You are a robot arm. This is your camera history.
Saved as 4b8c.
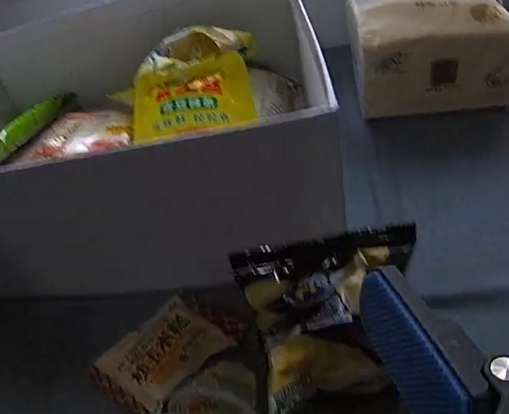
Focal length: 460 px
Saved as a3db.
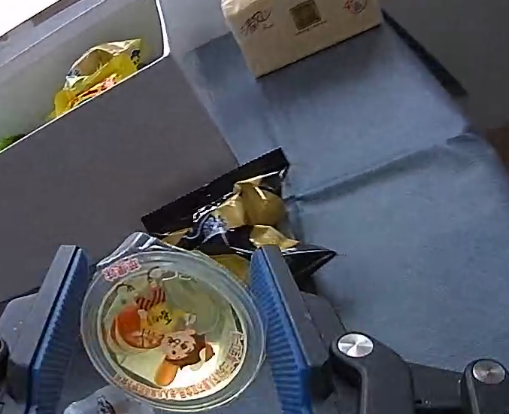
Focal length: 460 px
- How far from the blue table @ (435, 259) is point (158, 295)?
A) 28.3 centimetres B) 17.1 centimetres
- B)
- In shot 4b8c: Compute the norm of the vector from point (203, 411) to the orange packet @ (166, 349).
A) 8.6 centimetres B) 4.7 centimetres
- B)
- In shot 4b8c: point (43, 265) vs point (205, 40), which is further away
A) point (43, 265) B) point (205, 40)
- B)
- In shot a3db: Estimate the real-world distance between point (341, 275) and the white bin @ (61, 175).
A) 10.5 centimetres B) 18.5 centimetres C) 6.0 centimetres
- B)
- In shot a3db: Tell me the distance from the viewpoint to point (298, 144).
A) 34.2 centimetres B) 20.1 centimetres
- A)
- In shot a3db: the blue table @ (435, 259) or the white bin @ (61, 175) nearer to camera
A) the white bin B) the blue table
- B)
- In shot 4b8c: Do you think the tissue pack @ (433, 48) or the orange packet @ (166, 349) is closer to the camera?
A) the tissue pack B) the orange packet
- B)
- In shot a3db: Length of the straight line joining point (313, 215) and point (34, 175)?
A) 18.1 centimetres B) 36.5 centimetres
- A)
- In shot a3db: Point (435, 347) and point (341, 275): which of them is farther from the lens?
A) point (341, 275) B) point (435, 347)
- A)
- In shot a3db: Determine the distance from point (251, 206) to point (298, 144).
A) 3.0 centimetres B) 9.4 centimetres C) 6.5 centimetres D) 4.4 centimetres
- B)
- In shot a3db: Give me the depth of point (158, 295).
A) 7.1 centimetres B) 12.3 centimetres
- B)
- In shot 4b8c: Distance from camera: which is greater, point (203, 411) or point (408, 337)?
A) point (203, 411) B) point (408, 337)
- A)
